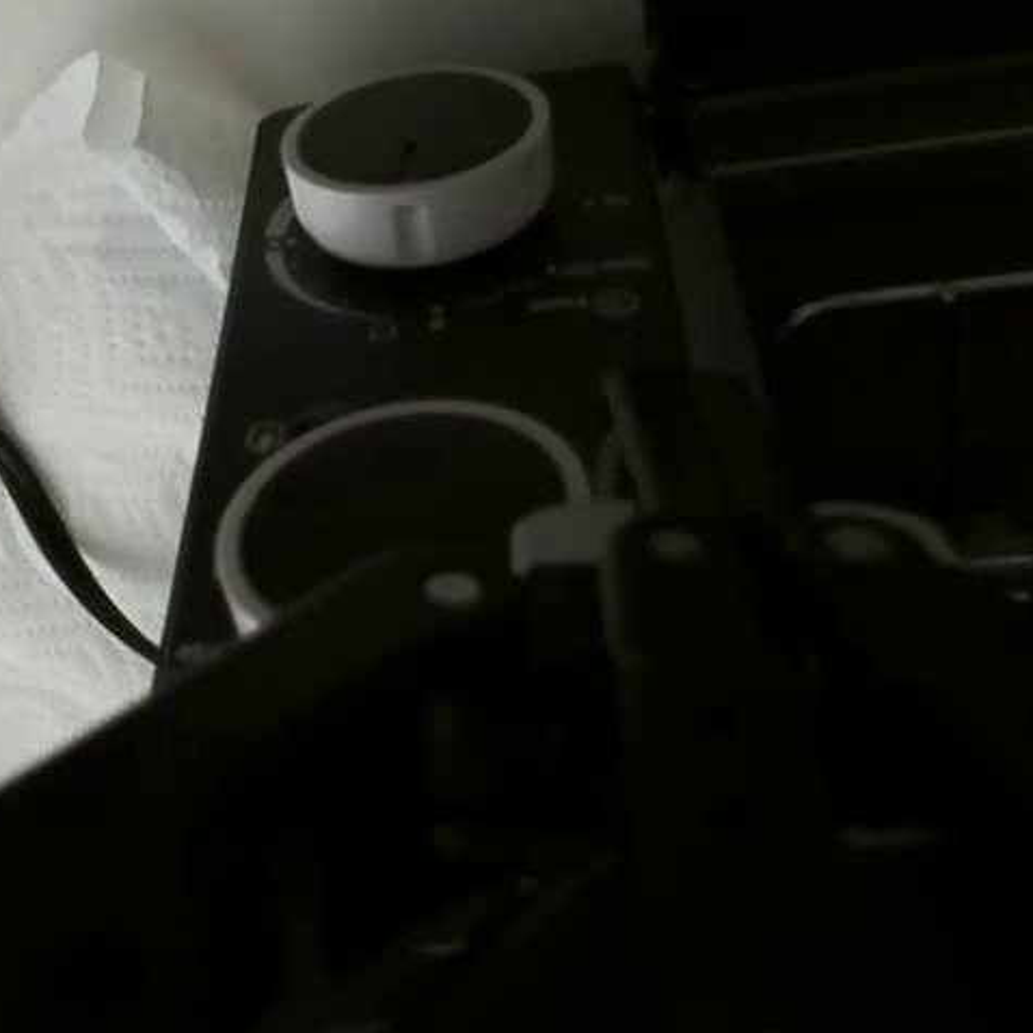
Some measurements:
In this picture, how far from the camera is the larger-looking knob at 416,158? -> 23.7 cm
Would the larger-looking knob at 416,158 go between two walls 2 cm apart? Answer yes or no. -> No
